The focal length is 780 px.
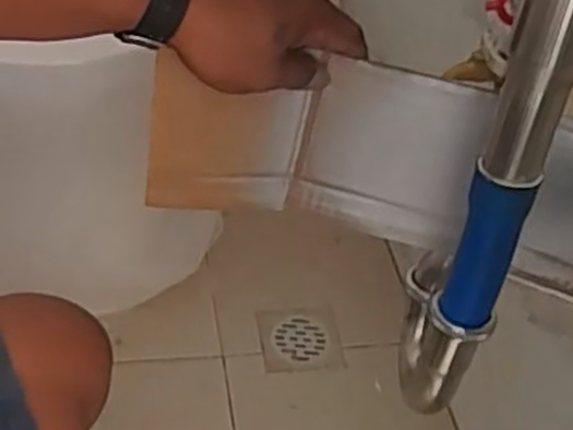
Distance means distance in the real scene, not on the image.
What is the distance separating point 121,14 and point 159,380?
2.025ft

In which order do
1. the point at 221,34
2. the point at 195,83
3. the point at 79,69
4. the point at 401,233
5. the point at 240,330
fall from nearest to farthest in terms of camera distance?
the point at 221,34, the point at 195,83, the point at 401,233, the point at 79,69, the point at 240,330

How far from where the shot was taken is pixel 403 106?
1.643 ft

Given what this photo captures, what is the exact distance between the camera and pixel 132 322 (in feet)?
3.264

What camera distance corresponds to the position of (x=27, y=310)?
58.3 centimetres

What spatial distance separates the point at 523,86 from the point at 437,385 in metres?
0.222

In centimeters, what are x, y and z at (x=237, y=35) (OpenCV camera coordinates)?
(-2.7, -9.7, 42.4)

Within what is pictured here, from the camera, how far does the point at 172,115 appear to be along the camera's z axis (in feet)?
1.662

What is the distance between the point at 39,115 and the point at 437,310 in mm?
429

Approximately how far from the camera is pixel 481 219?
1.480 feet

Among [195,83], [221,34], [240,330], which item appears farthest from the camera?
[240,330]

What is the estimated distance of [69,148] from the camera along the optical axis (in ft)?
2.552

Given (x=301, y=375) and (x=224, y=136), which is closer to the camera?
(x=224, y=136)

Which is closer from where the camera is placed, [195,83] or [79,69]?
[195,83]

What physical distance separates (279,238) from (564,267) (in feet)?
2.121

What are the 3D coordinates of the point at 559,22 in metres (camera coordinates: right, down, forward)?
(0.122, -0.086, 0.360)

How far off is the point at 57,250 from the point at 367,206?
48.1 cm

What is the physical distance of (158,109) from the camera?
0.506m

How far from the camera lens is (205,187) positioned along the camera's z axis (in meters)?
0.545

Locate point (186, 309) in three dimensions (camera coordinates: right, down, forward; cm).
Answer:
(-13.2, 12.4, 102.2)

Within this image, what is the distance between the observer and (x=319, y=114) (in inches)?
20.37

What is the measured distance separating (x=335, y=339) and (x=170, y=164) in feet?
1.773

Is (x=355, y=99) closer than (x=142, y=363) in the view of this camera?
Yes
